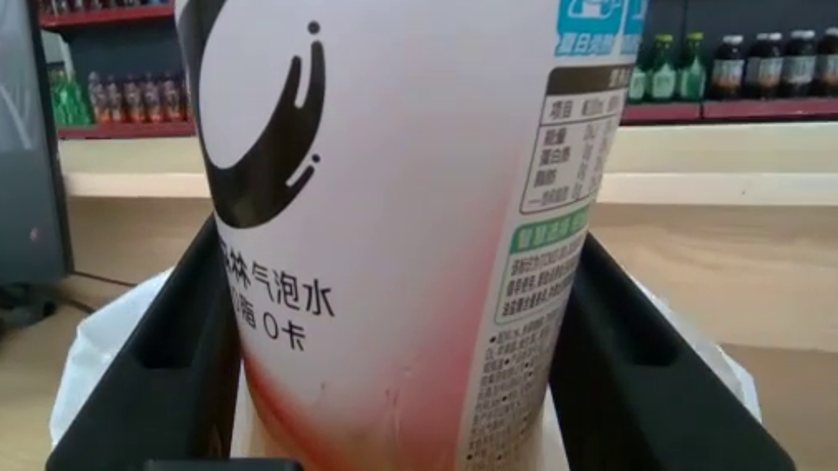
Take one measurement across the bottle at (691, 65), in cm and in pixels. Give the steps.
True size: about 19.3 cm
Edge pixels: (691, 33), (691, 100)
Apparent size = 100 - 33 = 67 px
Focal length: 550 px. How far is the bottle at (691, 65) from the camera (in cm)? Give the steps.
Depth = focal length * true size / apparent size = 550 * 19.3 / 67 = 158.4 cm
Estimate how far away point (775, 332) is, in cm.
43.5
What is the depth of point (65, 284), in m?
0.627
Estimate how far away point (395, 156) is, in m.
0.062
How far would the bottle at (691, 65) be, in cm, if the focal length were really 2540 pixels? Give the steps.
Depth = focal length * true size / apparent size = 2540 * 19.3 / 67 = 731.7 cm
